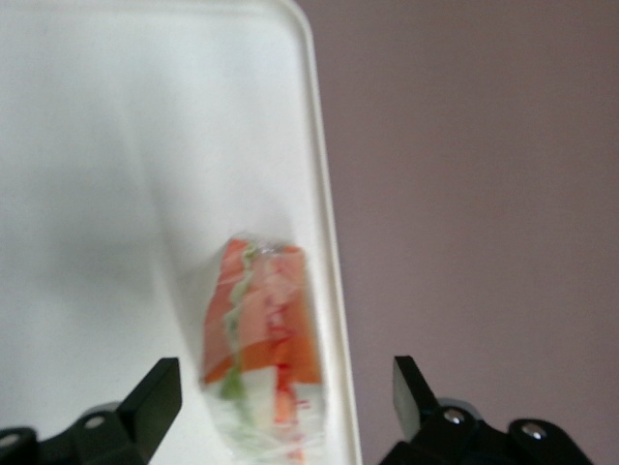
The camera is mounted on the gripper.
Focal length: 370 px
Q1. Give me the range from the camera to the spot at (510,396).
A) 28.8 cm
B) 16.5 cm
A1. A)

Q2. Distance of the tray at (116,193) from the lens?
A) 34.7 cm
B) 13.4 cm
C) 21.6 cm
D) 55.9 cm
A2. C)

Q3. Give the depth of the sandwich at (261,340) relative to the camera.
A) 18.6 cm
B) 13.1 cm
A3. A)

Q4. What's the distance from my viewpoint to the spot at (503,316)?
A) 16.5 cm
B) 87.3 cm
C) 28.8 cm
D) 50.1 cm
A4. C)

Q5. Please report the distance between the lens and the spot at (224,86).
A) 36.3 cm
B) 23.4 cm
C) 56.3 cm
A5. B)

